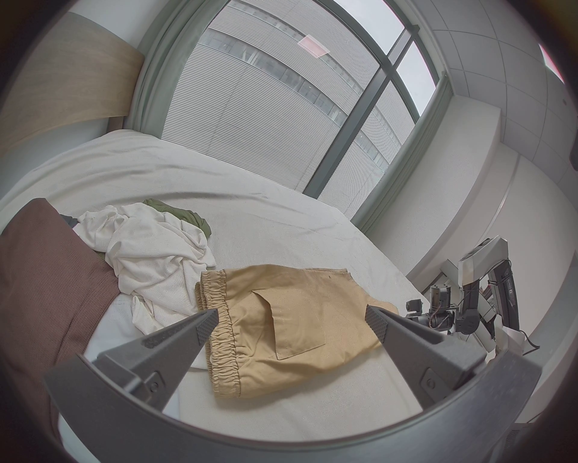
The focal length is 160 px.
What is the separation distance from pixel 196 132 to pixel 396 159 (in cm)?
198.5

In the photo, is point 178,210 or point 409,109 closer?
point 178,210

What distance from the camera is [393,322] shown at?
0.209 ft

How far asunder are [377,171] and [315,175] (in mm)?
808

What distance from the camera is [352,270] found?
57.7 centimetres

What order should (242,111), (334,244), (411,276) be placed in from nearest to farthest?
(334,244) → (242,111) → (411,276)

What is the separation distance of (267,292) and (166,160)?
2.225 feet

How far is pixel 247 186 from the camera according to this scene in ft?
2.47

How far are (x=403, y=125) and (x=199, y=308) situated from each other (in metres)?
2.31

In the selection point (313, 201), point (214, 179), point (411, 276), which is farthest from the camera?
point (411, 276)

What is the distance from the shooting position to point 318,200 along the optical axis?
1.54 metres

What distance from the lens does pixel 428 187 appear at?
1468 millimetres

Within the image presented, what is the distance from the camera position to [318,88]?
0.97m

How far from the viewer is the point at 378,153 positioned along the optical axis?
145.9cm

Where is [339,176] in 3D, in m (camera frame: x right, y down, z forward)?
(0.515, -0.549, 1.474)

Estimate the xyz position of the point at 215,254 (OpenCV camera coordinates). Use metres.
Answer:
(-0.153, 0.048, 0.308)

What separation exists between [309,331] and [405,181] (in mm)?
2225

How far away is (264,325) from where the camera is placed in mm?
181

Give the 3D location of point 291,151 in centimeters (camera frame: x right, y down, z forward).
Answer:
(2.9, -67.8, 123.3)

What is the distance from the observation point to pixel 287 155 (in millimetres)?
1244

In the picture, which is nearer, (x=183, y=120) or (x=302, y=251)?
(x=302, y=251)

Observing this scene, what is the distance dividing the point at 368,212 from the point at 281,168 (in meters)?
1.18

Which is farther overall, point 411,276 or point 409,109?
point 411,276
